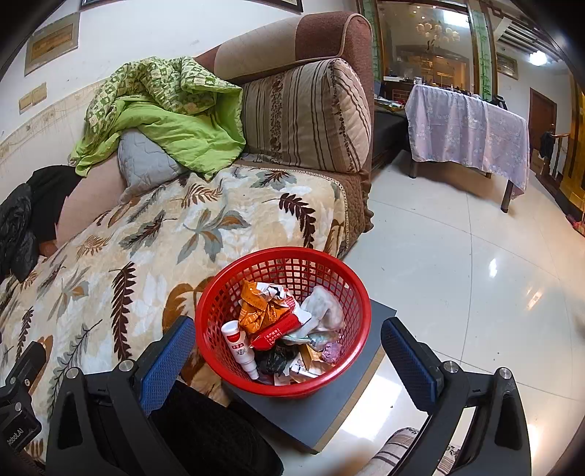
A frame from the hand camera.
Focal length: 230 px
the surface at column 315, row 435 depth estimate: 10 in
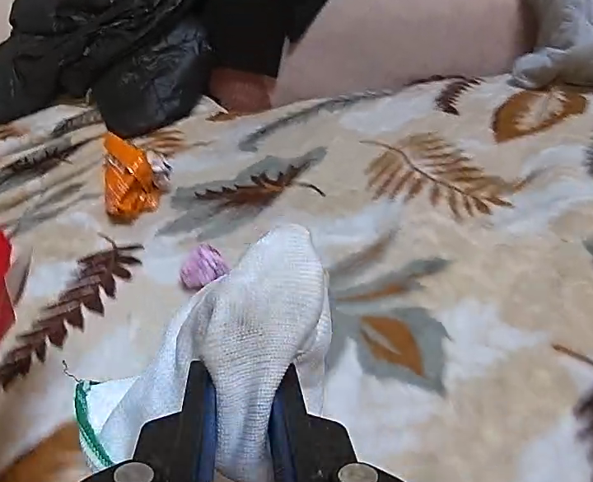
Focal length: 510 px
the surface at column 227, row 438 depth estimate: 4 in
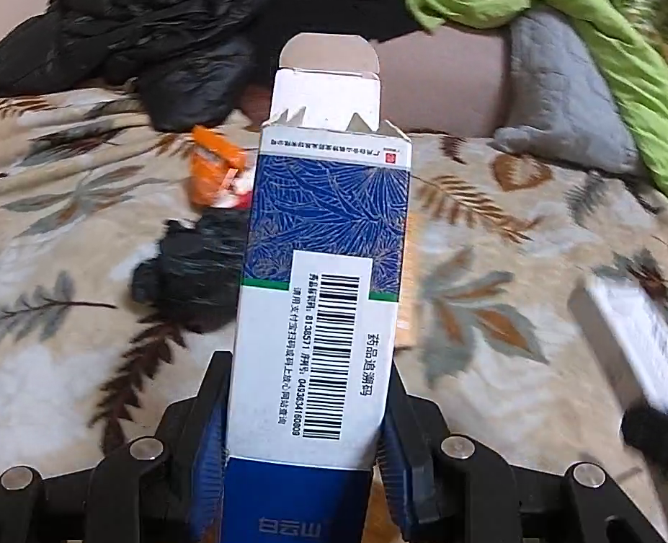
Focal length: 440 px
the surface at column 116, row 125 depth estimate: 21 in
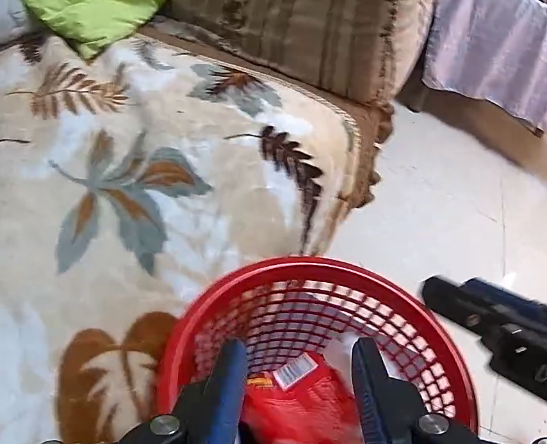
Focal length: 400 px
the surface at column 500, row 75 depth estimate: 57 in
